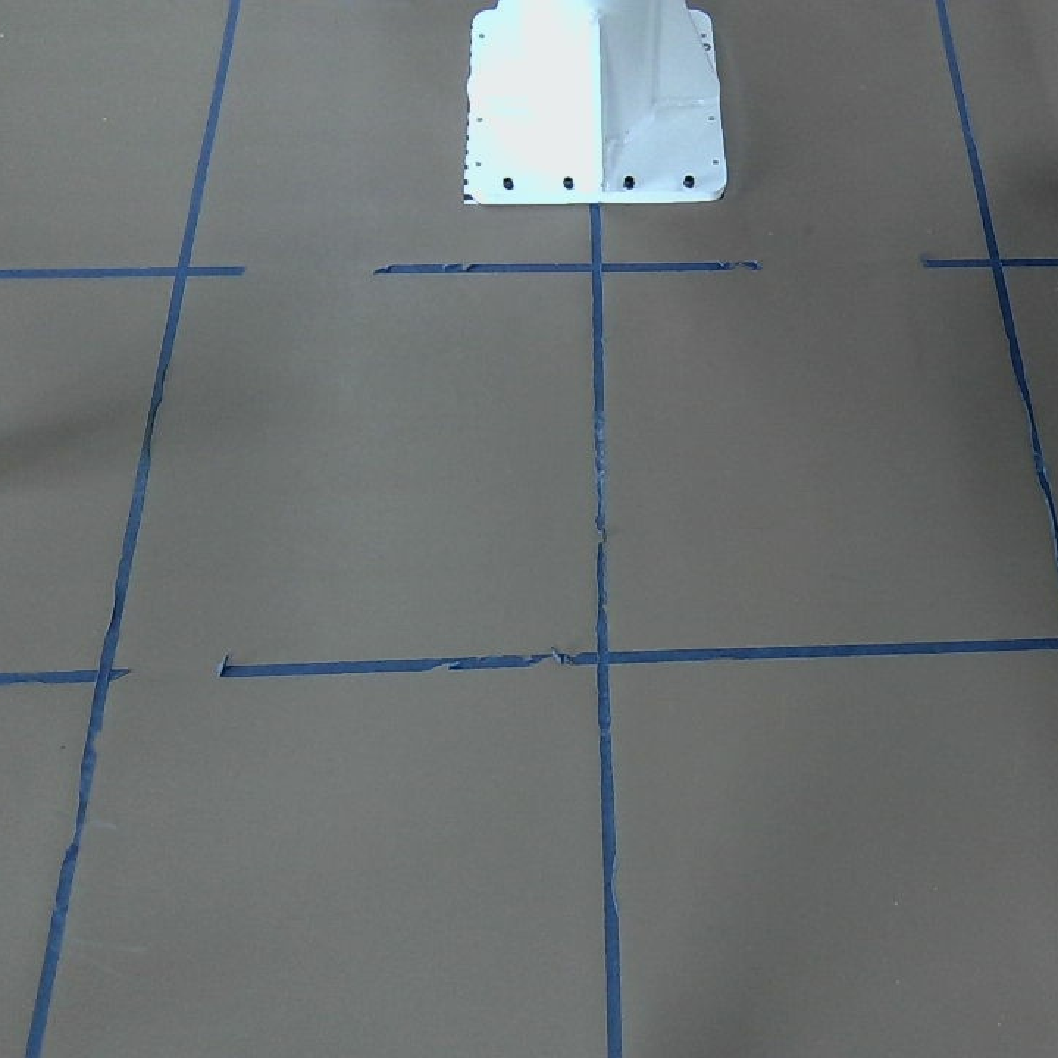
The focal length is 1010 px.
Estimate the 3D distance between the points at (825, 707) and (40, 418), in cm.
73.3
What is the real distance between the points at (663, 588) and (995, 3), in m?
0.827
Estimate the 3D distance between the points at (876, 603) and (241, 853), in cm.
53.8
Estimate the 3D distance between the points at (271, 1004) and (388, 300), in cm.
60.9
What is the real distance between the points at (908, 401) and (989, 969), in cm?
49.2
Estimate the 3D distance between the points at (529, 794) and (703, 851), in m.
0.141
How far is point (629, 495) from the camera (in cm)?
89.4
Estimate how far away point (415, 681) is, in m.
0.817
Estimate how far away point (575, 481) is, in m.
0.900
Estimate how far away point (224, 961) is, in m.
0.730
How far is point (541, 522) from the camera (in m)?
0.883
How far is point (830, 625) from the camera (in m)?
0.854
